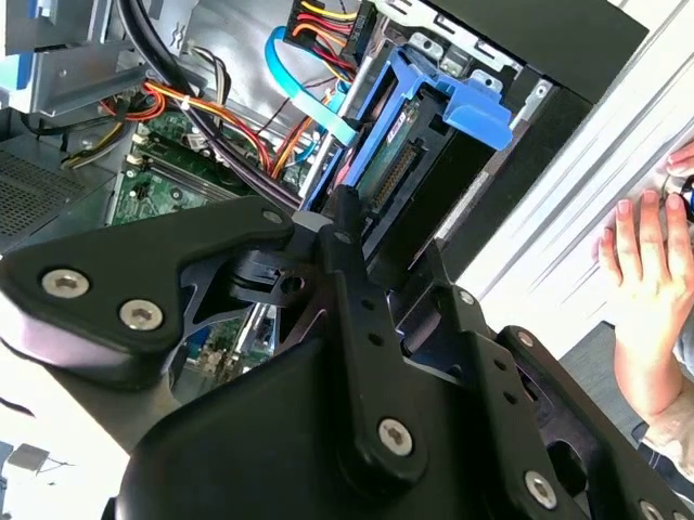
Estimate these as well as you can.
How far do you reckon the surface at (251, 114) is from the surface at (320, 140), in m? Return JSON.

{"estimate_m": 0.11}

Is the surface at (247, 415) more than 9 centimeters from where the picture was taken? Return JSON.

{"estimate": false}

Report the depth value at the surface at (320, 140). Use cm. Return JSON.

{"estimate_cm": 30}

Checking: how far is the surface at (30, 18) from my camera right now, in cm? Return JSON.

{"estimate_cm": 19}

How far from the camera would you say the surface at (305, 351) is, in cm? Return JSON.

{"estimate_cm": 8}

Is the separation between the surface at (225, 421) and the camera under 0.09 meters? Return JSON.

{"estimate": true}

